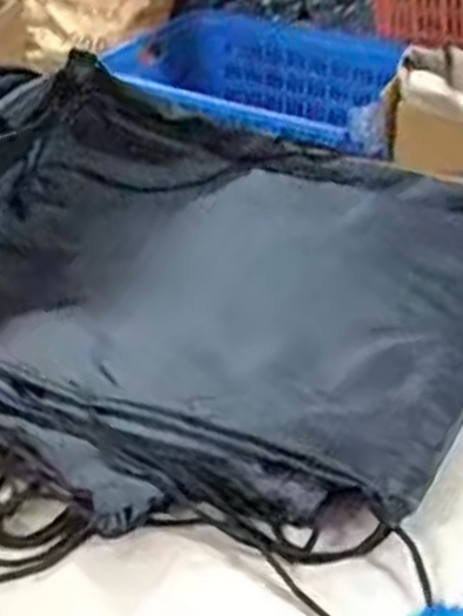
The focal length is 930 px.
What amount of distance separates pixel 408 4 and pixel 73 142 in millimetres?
1020

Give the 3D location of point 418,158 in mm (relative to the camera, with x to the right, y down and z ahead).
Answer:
(330, -263, 1633)

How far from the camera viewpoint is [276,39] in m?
2.108

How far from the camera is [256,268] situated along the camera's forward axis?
2.144 feet

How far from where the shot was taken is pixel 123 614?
0.473 m

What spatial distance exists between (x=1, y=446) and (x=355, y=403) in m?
0.209

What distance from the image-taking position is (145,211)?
29.01 inches

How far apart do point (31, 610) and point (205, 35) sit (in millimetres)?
1842

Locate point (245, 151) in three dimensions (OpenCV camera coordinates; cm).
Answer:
(1.1, -12.8, 76.2)

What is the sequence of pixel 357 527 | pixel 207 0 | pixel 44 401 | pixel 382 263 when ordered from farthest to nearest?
pixel 207 0, pixel 382 263, pixel 44 401, pixel 357 527

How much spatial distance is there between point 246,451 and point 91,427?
0.095 meters

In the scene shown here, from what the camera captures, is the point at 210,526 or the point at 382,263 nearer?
the point at 210,526

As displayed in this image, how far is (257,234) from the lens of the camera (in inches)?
26.96

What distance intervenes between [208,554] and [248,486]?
4.2 centimetres

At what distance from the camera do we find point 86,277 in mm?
685

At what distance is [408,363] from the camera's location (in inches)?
23.12

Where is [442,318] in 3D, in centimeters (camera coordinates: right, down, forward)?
(14.0, 0.7, 61.7)

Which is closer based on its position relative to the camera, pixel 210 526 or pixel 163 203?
pixel 210 526

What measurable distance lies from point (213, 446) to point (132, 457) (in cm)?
4.6

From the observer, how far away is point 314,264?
25.74 inches

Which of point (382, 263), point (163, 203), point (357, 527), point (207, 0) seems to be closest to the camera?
point (357, 527)

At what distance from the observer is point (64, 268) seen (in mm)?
707
